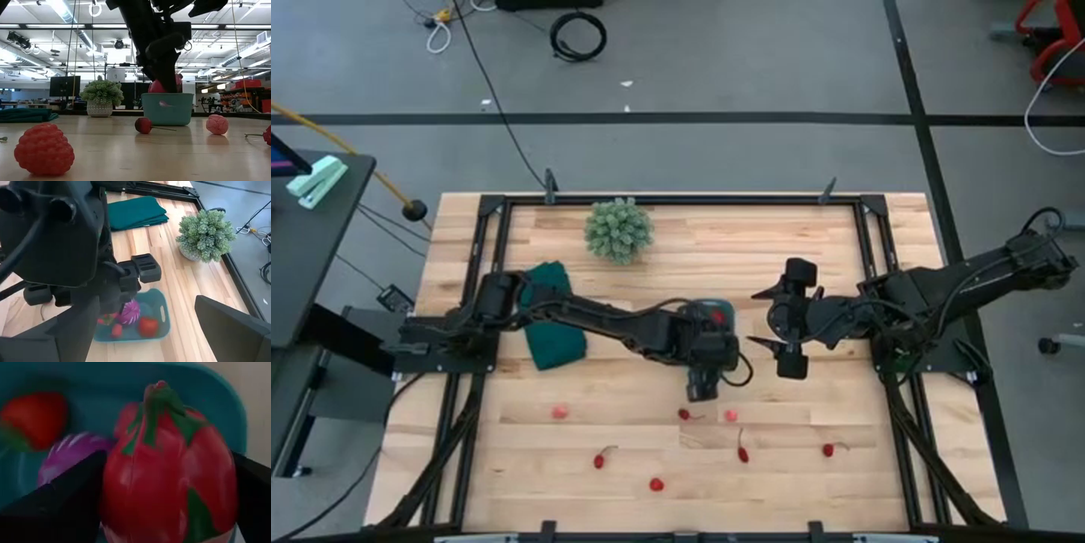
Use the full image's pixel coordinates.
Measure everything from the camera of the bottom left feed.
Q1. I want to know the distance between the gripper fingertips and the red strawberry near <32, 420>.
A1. roughly 8.5cm

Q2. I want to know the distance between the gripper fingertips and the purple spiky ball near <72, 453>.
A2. roughly 5.4cm

